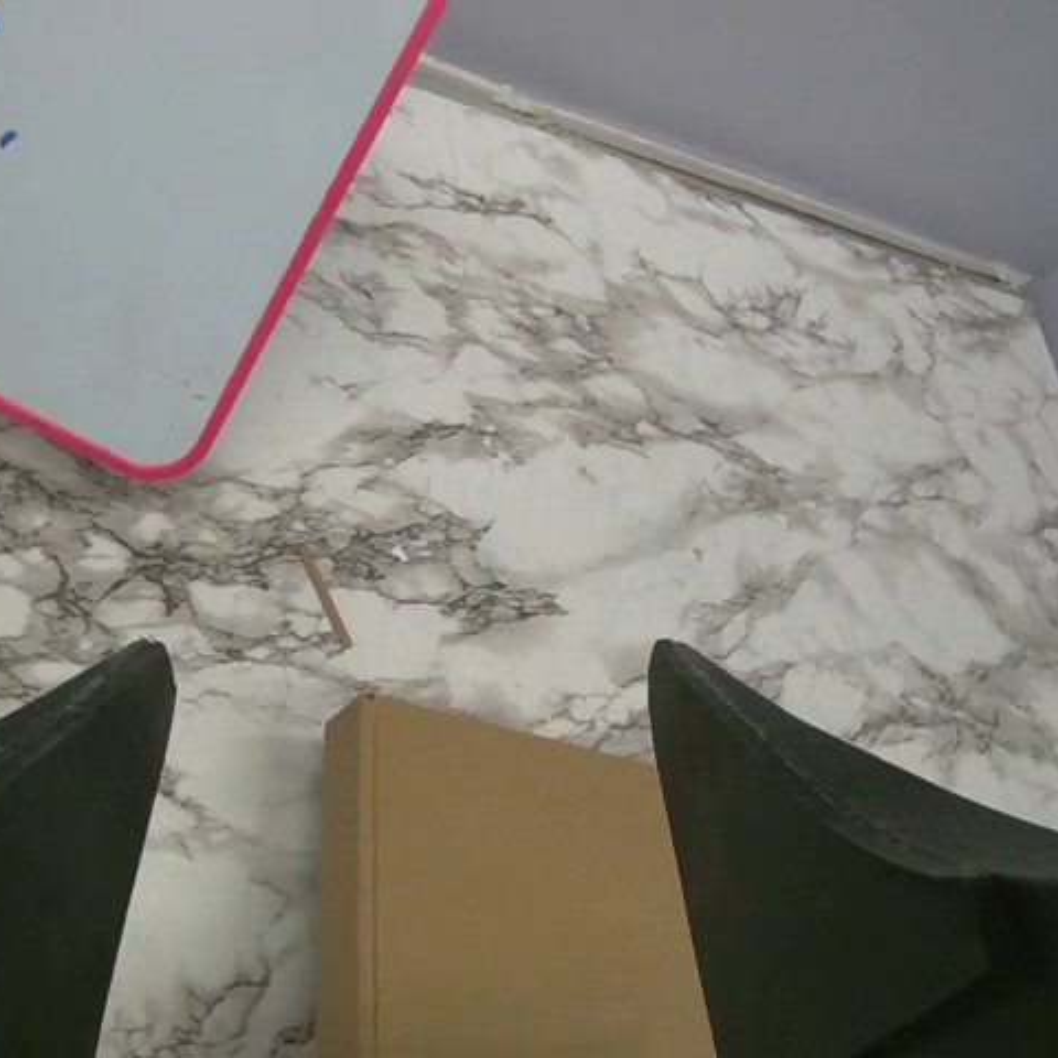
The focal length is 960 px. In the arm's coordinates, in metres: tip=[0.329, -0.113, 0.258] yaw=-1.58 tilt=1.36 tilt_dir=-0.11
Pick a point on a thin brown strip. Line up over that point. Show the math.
Thin brown strip: at (305, 552)
Going straight down, the gripper lands at: (126, 864)
Offset right in the image ≈ 0.057 m
Offset up in the image ≈ 0.136 m
Image right, in the arm's axes = (cos(yaw), sin(yaw)) = (cos(-1.58), sin(-1.58)) = (-0.009, -1.000)
Image up, in the arm's axes = (-sin(yaw), cos(yaw)) = (1.000, -0.009)
Move = offset right * image right + offset up * image up = 0.057 * (-0.009, -1.000) + 0.136 * (1.000, -0.009) = (0.135, -0.058) m
New position = tip + move = (0.329, -0.113) + (0.135, -0.058) = (0.464, -0.171) m
Length of the move = sqrt(0.135^2 + (-0.058)^2) = 0.147 m
Lined up before the move (within 0.02 m)? 0.147 >= 0.02, so no
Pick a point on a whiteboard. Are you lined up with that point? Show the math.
Whiteboard: at (45, 175)
Going straight down, the gripper lands at: (126, 864)
Offset right in the image ≈ -0.076 m
Offset up in the image ≈ 0.209 m
Image right, in the arm's axes = (cos(yaw), sin(yaw)) = (cos(-1.58), sin(-1.58)) = (-0.009, -1.000)
Image up, in the arm's axes = (-sin(yaw), cos(yaw)) = (1.000, -0.009)
Move = offset right * image right + offset up * image up = -0.076 * (-0.009, -1.000) + 0.209 * (1.000, -0.009) = (0.210, 0.074) m
New position = tip + move = (0.329, -0.113) + (0.210, 0.074) = (0.539, -0.039) m
Length of the move = sqrt(0.210^2 + 0.074^2) = 0.223 m
Lined up (within 0.02 m)? 0.223 >= 0.02, so no
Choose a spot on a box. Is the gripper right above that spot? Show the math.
Box: at (505, 942)
Going straight down, the gripper lands at: (126, 864)
Offset right in the image ≈ 0.119 m
Offset up in the image ≈ -0.027 m
Image right, in the arm's axes = (cos(yaw), sin(yaw)) = (cos(-1.58), sin(-1.58)) = (-0.009, -1.000)
Image up, in the arm's axes = (-sin(yaw), cos(yaw)) = (1.000, -0.009)
Move = offset right * image right + offset up * image up = 0.119 * (-0.009, -1.000) + (-0.027) * (1.000, -0.009) = (-0.028, -0.119) m
New position = tip + move = (0.329, -0.113) + (-0.028, -0.119) = (0.301, -0.232) m
Length of the move = sqrt((-0.028)^2 + (-0.119)^2) = 0.122 m
Lined up (within 0.02 m)? 0.122 >= 0.02, so no
